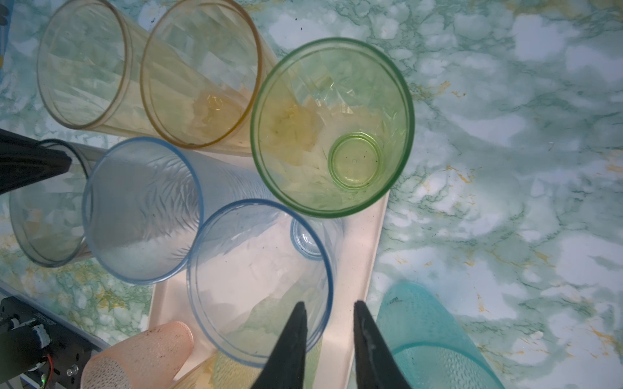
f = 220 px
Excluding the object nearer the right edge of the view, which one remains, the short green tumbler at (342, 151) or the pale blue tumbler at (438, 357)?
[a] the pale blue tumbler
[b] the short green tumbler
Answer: b
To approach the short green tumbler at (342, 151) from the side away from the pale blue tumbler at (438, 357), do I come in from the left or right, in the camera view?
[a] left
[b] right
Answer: a
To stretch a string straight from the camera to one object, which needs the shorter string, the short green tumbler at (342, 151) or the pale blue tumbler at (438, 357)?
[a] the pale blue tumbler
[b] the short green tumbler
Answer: a
